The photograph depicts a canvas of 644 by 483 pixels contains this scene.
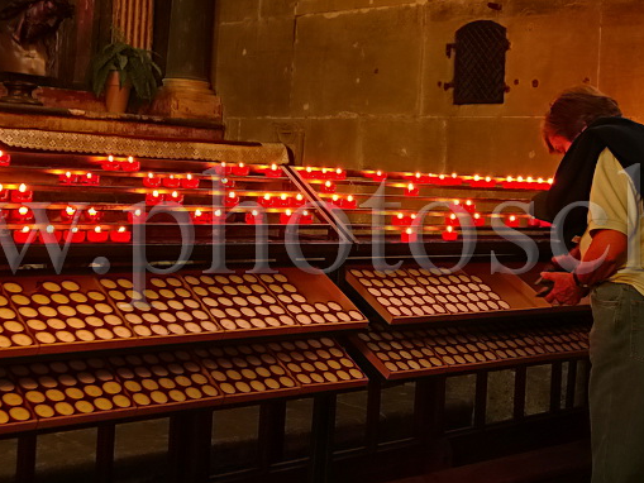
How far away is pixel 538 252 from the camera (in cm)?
419

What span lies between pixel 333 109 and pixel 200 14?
2107 mm

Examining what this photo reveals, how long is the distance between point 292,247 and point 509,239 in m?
1.09

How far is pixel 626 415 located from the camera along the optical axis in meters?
2.59

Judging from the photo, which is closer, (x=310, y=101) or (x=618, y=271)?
(x=618, y=271)

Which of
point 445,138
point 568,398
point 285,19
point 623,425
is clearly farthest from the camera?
point 285,19

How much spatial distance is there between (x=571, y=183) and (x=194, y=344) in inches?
46.6

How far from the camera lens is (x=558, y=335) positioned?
14.3 ft

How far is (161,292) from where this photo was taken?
10.1 ft

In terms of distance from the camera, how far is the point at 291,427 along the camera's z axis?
536 cm

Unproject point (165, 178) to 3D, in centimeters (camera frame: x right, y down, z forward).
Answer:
(-55, -22, 350)

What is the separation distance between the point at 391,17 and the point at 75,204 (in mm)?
3805

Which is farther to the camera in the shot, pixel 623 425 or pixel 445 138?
pixel 445 138

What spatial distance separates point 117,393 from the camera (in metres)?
2.86

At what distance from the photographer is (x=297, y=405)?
5953 millimetres

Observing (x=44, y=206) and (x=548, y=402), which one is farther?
(x=548, y=402)

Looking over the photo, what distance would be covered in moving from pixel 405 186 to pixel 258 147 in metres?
3.13

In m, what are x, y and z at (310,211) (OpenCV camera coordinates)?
(-0.04, -0.11, 3.65)

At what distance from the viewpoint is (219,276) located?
332 cm

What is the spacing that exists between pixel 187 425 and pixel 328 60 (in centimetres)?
394

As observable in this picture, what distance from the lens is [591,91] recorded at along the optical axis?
2.86 metres

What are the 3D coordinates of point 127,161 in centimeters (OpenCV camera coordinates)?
(-70, -29, 361)

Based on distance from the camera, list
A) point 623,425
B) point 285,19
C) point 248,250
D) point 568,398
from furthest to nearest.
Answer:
1. point 285,19
2. point 568,398
3. point 248,250
4. point 623,425
